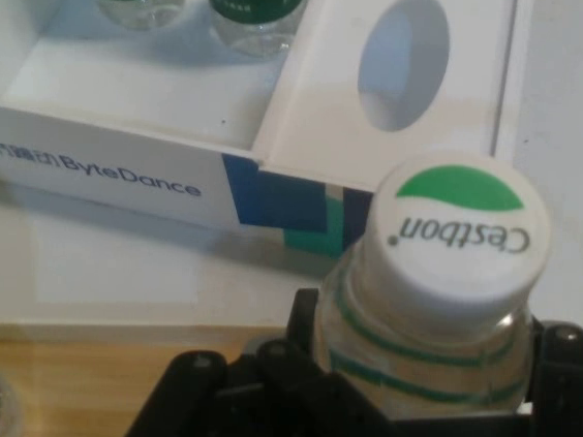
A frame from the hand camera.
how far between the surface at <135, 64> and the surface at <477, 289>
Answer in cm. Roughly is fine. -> 33 cm
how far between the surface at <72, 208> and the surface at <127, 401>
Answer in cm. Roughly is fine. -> 12 cm
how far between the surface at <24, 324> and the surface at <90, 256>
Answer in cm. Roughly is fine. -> 5 cm
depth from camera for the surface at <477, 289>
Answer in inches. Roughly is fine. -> 5 in
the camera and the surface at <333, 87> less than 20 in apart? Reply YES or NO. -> YES
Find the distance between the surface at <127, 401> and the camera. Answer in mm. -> 296 mm
